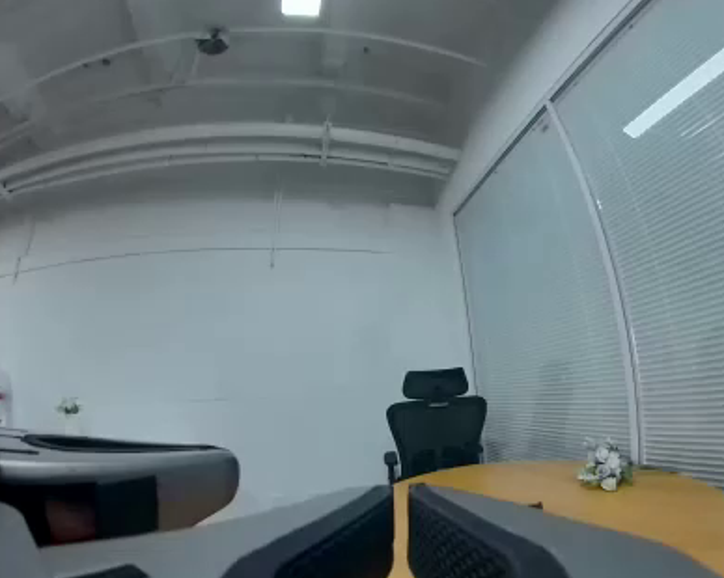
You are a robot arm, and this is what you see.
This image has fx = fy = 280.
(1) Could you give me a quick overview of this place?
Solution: It looks like an office or meeting room with plain white walls, exposed pipes along the ceiling, and glass panels with blinds on the right. A black office chair stands by a rounded, wood-coloured table decorated with white flowers. The dark gripper tips show at the bottom, and a grey and black piece of equipment is at the lower left.
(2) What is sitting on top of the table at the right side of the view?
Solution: A small bunch of white flowers with some green leaves is on the table.
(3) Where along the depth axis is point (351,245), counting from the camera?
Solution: about 2.18 meters
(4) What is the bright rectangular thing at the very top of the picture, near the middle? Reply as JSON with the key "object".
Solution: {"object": "ceiling light"}
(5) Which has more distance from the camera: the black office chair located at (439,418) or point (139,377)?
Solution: point (139,377)
